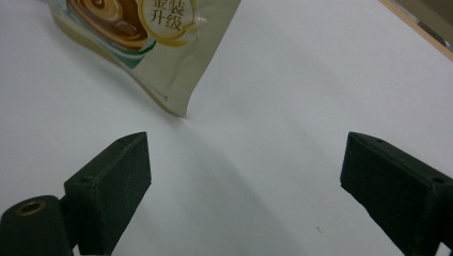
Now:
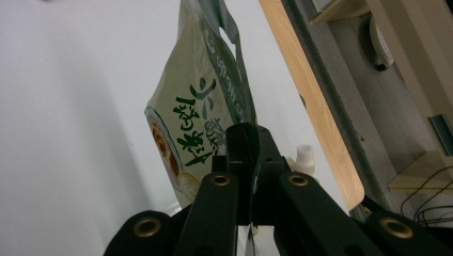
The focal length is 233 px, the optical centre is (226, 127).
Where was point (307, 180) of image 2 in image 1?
on the gripper
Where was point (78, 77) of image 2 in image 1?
[175, 122]
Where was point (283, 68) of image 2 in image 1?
[420, 39]
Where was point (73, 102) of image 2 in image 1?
[185, 176]
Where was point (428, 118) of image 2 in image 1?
out of view
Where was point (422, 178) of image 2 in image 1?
out of view
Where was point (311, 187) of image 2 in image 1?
on the gripper
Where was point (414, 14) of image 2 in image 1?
out of view
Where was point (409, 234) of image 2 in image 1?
on the gripper
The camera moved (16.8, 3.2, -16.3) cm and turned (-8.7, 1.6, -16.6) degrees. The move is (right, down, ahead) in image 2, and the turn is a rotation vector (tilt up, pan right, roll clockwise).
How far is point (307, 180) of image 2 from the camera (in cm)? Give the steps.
In image 1: it moves with the camera, so can't triangulate
Depth by eye ≈ 7.2 cm
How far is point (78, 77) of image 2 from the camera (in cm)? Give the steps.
In image 1: (175, 122)
Lens distortion: small
Corrected for the turn = (175, 122) rotated by (8.7, -1.6, 16.6) degrees = (176, 71)
Disparity in x = 176 − 78 = 98 px
Pixels from centre = 176 − 226 = -50 px
Depth = (focal length × move right − pixels from centre × move ahead) / disparity = (233 × 16.8 − (-50) × (-16.3)) / 98 = (3914.4 − 815) / 98 = 3099.4 / 98 = 31.6 cm
